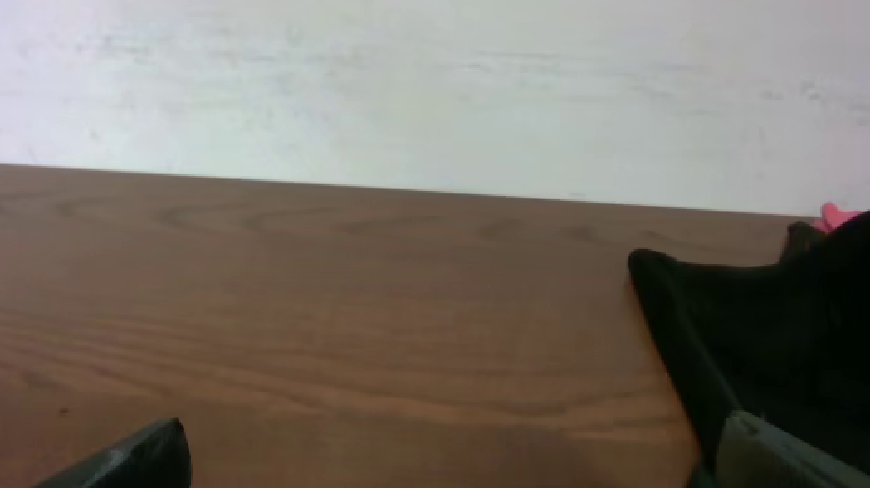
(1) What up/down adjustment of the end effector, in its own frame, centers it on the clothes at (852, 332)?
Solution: The gripper should go 13.2 cm down.
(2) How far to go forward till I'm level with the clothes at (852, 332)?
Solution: I'd say 25.7 cm.
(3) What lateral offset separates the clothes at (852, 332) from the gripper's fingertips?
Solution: 28.7 cm to the right, approximately.
